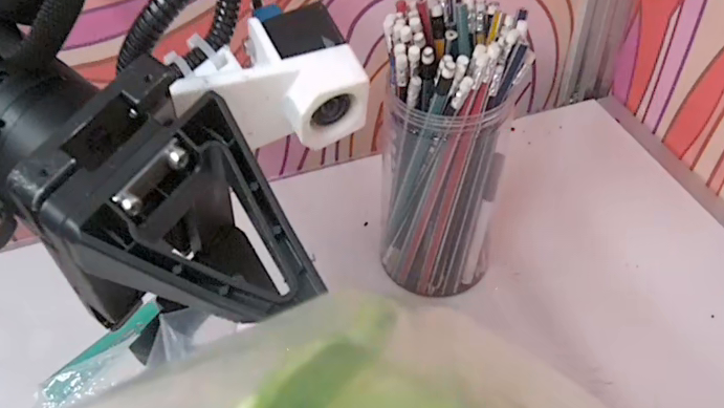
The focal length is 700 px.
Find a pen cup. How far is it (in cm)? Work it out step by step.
Position in the image: (444, 152)
Opposite edges: (383, 195), (493, 198)
Span in pixels = √((493 - 383)² + (198 - 195)²) = 110 px
Real span ≈ 7.7 cm
Depth = focal length · real span / span in pixels = 700 · 7.7 / 110 = 49.0 cm
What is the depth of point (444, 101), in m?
0.42
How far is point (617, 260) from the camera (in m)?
0.56
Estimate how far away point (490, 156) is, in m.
0.46
